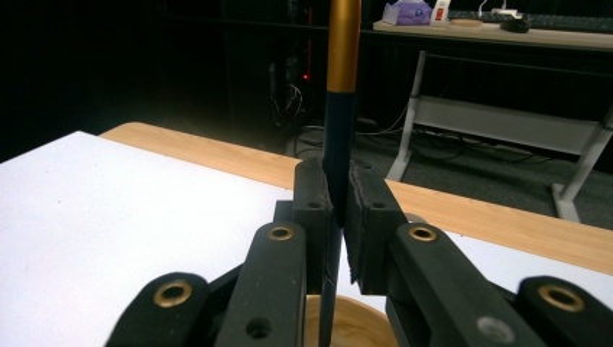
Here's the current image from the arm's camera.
Which is the more faraway one, pixel column 537, row 122 or pixel column 593, row 46?
Pixel column 537, row 122 is farther.
Which is the more faraway one, pixel column 52, row 242 or pixel column 479, row 104?
Pixel column 479, row 104 is farther.
Which is the more faraway one, pixel column 206, row 73 or pixel column 477, row 169?
Pixel column 477, row 169 is farther.
Depth to pixel column 25, row 101, please. I need it in feet.
Around 3.3 feet.
Estimate, in the real 3D scene, the distance from pixel column 477, row 169 to pixel column 206, row 73. I need it in feet.
Roughly 4.9 feet.
